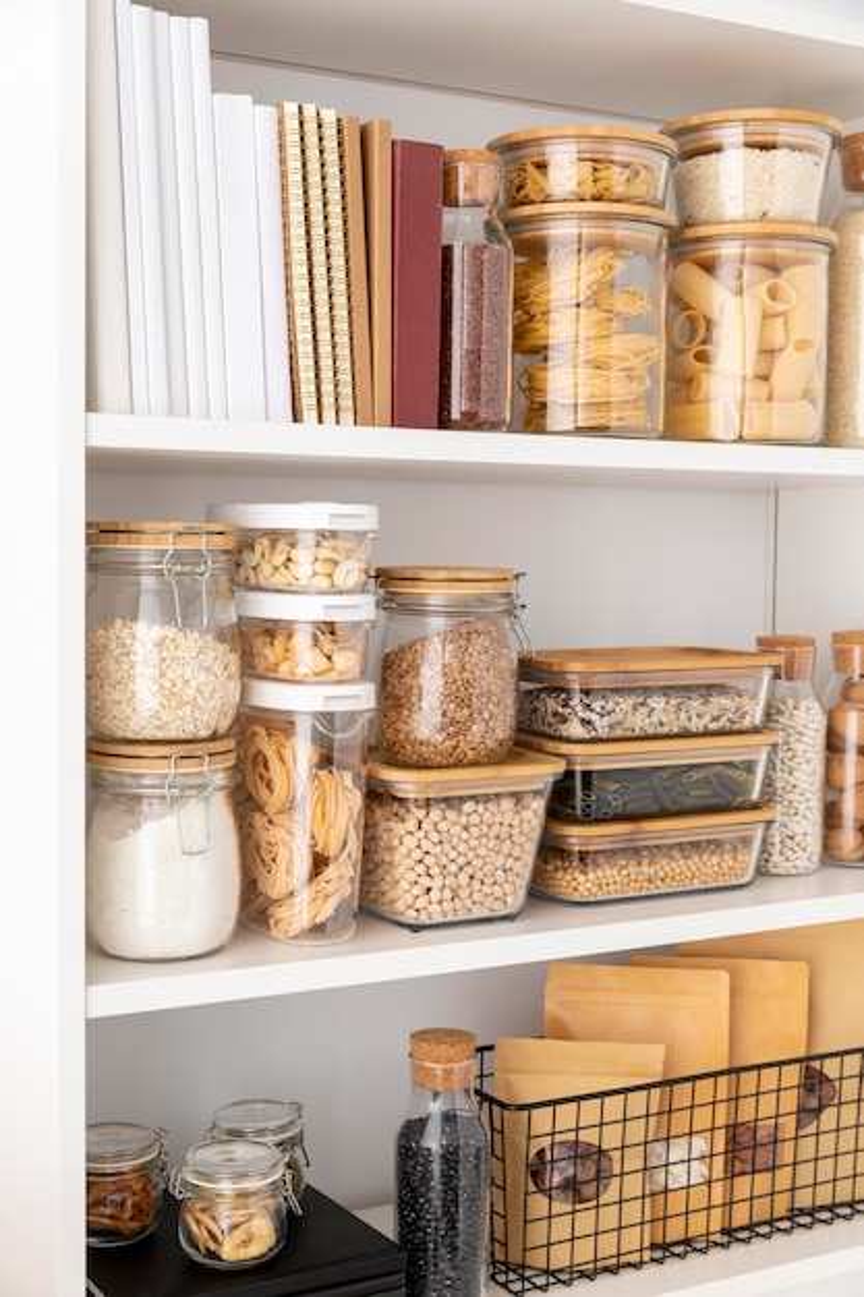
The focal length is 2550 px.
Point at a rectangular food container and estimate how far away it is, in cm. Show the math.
Location: (657, 775)
Edges: (556, 784), (767, 767)
Apparent span = √((767 − 556)² + (784 − 767)²) = 212 px
Real span ≈ 16.7 cm
Depth = focal length × real span ÷ apparent span = 2550 × 16.7 ÷ 212 = 200.9 cm
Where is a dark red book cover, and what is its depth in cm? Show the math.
Location: (417, 282)
Edges: (415, 425), (417, 141)
Apparent span = √((417 − 415)² + (425 − 141)²) = 284 px
Real span ≈ 20.5 cm
Depth = focal length × real span ÷ apparent span = 2550 × 20.5 ÷ 284 = 184.1 cm
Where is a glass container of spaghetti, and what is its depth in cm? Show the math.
Location: (303, 806)
Edges: (301, 943), (305, 684)
Apparent span = √((305 − 301)² + (943 − 684)²) = 259 px
Real span ≈ 18.6 cm
Depth = focal length × real span ÷ apparent span = 2550 × 18.6 ÷ 259 = 183.1 cm
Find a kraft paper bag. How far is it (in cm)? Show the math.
Location: (684, 1057)
Edges: (624, 966), (720, 1231)
Apparent span = √((720 − 624)² + (1231 − 966)²) = 282 px
Real span ≈ 22.8 cm
Depth = focal length × real span ÷ apparent span = 2550 × 22.8 ÷ 282 = 206.2 cm
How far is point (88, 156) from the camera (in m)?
1.708
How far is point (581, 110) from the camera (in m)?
2.205
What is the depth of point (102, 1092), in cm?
203.3
